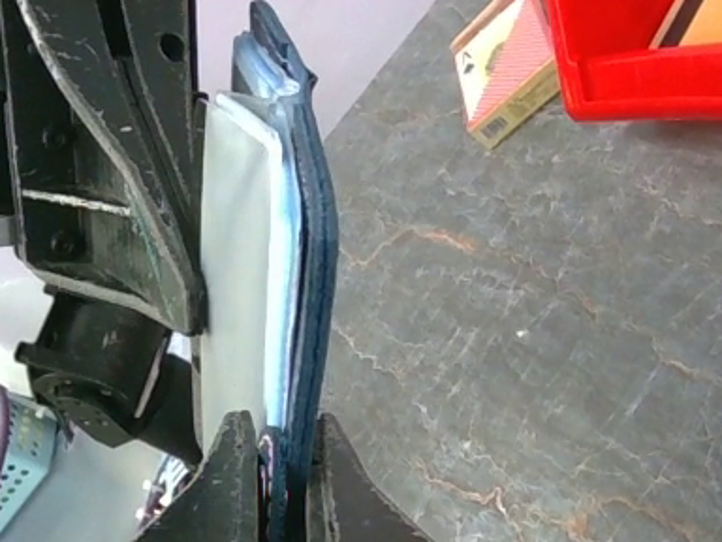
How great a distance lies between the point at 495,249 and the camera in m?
0.443

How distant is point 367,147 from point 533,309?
0.277 m

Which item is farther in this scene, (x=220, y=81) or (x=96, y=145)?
(x=220, y=81)

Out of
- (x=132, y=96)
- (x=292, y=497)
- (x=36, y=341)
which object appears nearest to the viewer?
(x=292, y=497)

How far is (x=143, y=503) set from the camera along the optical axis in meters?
0.614

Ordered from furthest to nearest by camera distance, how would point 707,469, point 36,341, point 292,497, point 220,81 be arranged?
point 220,81
point 36,341
point 707,469
point 292,497

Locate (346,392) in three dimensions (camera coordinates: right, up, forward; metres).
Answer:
(-0.009, -0.072, 0.479)

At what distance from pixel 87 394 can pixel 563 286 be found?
0.275 m

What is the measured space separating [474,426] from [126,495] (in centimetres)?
38.2

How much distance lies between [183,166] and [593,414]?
211 mm

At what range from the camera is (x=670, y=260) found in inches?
13.64

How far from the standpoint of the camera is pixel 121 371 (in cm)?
47.7

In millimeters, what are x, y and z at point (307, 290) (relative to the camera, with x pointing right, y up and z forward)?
(-8, -3, 115)

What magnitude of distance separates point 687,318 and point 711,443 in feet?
0.181

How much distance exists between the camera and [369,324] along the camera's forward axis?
0.501 metres

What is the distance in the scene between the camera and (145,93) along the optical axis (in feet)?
0.673

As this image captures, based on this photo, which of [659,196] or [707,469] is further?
[659,196]

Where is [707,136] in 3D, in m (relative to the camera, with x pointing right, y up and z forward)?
(0.148, 0.057, 0.368)

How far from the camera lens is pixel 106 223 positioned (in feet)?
0.702

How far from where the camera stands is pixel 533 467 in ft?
1.120

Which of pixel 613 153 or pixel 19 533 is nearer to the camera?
pixel 613 153

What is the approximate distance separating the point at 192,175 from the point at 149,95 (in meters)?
0.028

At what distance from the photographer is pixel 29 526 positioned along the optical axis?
0.799 metres
